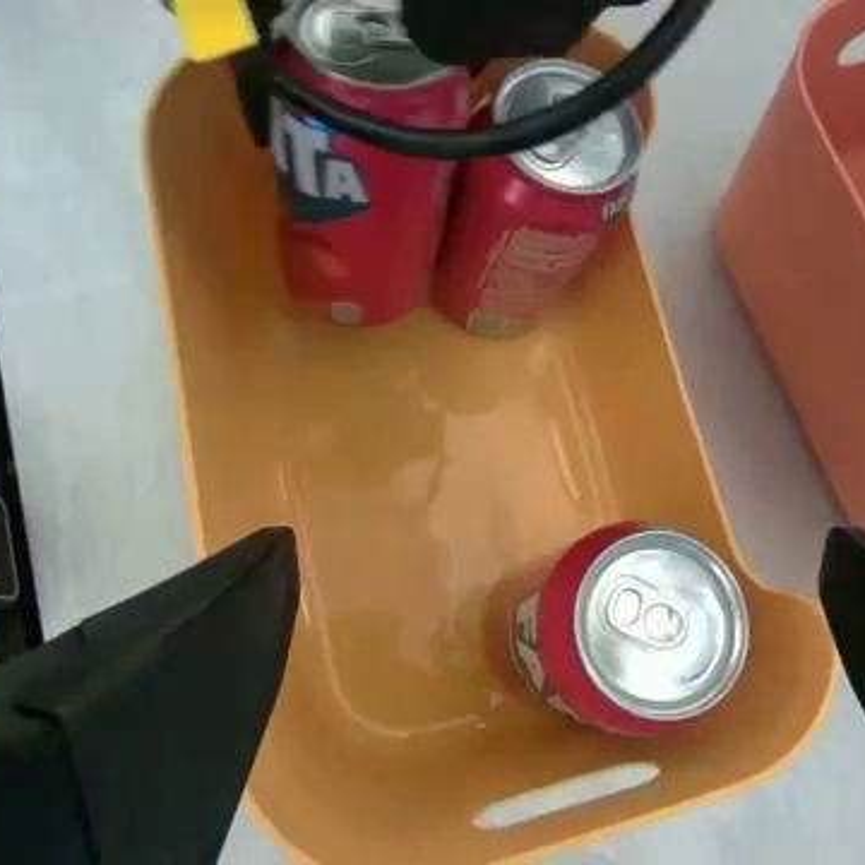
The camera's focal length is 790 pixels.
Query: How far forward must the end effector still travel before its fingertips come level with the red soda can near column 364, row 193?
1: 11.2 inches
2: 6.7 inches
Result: 2: 6.7 inches
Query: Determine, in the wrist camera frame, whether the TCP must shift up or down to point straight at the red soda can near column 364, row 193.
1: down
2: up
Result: 2: up
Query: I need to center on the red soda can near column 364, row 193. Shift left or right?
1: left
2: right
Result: 1: left
